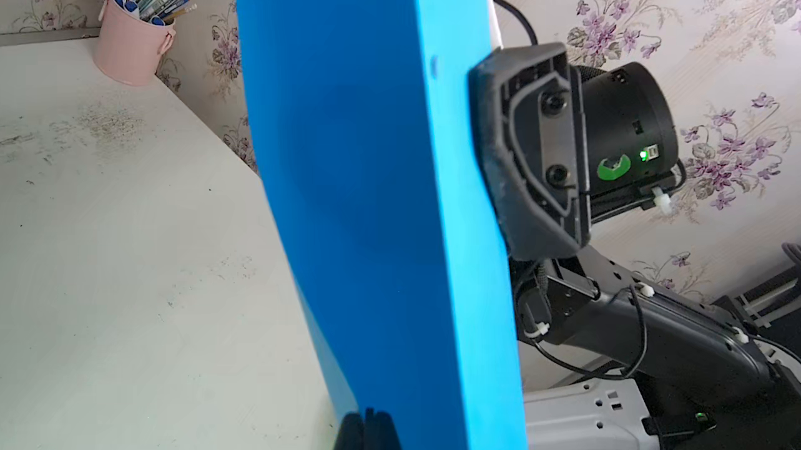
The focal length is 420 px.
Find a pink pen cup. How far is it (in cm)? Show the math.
Position in the image: (133, 42)
Edge pixels: (111, 78), (138, 19)
Span in the image = √((138 - 111)² + (78 - 19)²) = 65 px
True span ≈ 10.7 cm
Depth = focal length · true span / span in the image = 420 · 10.7 / 65 = 69.1 cm
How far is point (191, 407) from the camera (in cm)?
45.8
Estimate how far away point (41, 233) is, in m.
0.48
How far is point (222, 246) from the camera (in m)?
0.61
